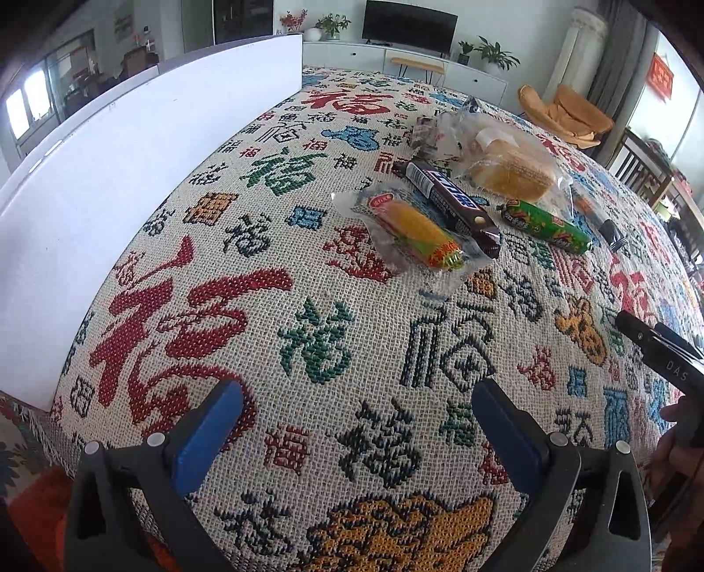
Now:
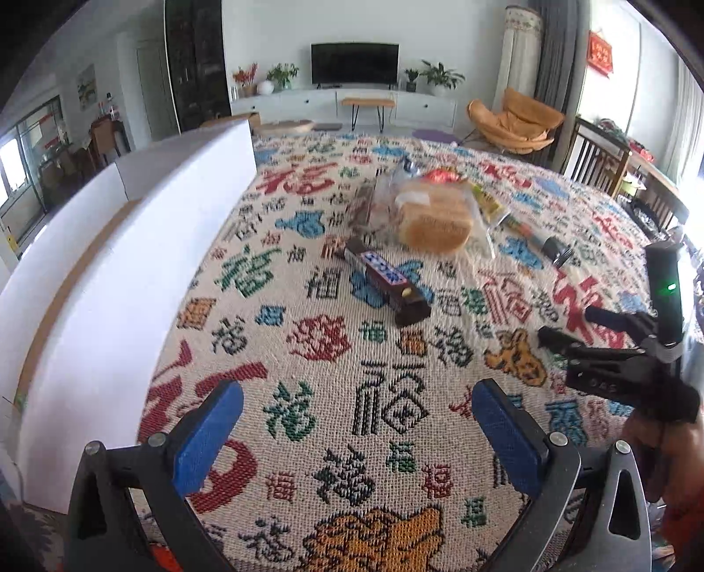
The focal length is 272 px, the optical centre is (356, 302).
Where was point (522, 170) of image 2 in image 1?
[576, 155]
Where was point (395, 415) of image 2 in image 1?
[457, 365]
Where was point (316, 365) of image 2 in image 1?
[360, 284]
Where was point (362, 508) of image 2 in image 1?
[399, 492]
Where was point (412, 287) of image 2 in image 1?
[485, 217]
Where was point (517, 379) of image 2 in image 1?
[582, 351]
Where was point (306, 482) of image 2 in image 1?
[325, 447]
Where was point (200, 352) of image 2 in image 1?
[206, 251]
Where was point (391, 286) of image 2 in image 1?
[463, 209]
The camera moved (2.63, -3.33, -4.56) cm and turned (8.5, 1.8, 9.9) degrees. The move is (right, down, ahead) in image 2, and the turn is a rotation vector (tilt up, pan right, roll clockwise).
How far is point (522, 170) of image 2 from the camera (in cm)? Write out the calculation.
Same point in image 1: (576, 155)
Lens distortion: too large to triangulate
Estimated depth: about 47.1 cm
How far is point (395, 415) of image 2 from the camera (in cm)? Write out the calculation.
Same point in image 1: (457, 365)
Lens distortion: too large to triangulate
Estimated depth: about 16.7 cm
